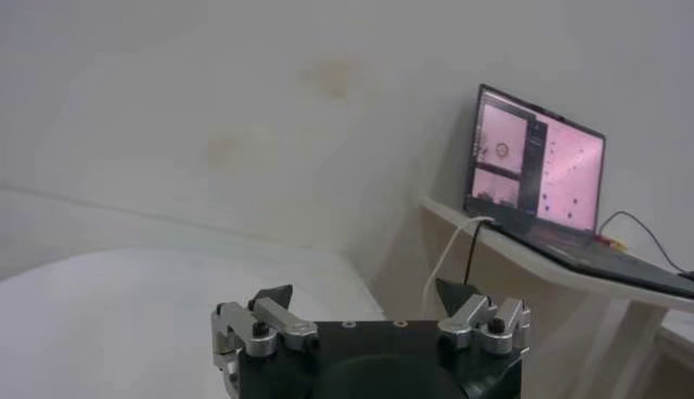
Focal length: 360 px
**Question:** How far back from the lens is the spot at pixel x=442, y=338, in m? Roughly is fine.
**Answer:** 0.15 m

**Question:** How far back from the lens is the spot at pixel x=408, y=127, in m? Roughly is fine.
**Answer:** 0.72 m

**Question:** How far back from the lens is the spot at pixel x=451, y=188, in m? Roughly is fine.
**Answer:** 0.78 m

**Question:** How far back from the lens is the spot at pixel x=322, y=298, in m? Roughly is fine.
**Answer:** 0.51 m

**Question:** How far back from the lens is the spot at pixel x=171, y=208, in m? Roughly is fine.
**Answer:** 0.62 m

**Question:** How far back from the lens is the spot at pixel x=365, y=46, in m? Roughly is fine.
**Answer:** 0.66 m

